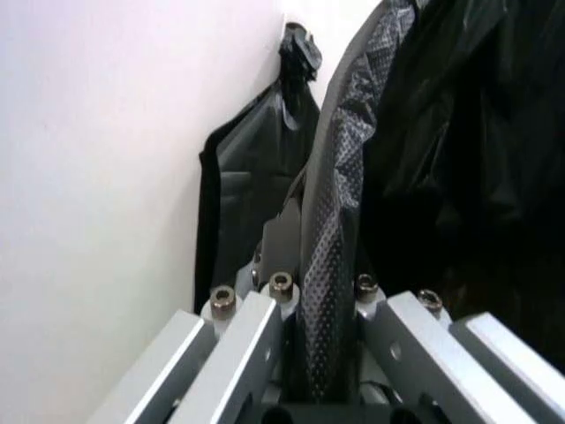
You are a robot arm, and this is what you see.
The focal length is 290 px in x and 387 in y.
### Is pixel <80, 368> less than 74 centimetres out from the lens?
Yes.

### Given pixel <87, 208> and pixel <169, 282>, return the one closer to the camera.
pixel <87, 208>

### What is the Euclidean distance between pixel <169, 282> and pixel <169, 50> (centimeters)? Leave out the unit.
24.7

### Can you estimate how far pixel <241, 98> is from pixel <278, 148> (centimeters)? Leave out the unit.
8.9

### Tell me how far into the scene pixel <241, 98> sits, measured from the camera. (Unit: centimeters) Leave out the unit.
46.5

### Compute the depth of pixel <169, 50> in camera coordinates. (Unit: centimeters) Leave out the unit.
38.3

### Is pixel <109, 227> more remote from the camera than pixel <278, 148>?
No.

